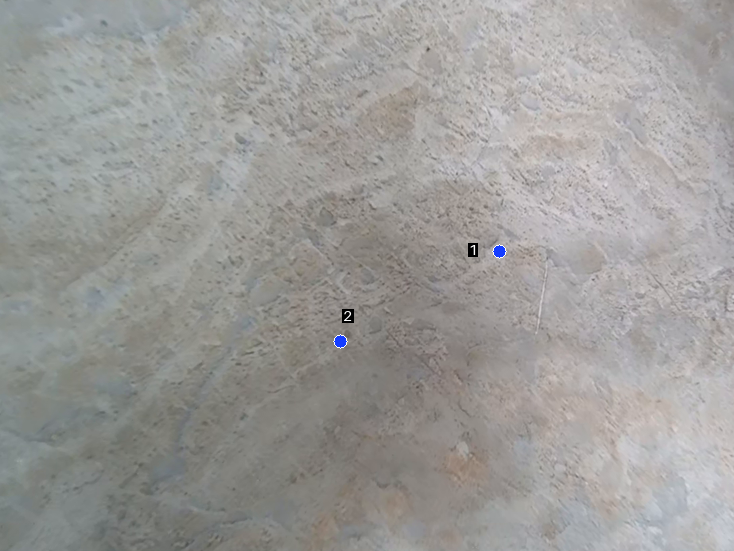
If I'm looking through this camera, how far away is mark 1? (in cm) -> 16.0cm.
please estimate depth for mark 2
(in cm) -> 14.6cm.
